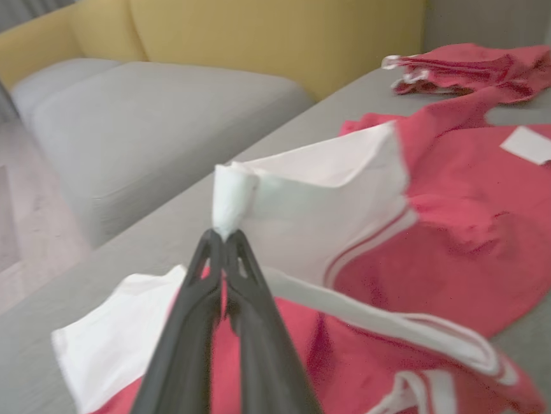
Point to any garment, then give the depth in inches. <451, 236>, 8.5 in
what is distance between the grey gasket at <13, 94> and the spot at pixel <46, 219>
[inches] not in the image
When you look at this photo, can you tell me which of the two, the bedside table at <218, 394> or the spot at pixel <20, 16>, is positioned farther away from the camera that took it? not visible
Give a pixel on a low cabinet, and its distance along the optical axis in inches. not in frame
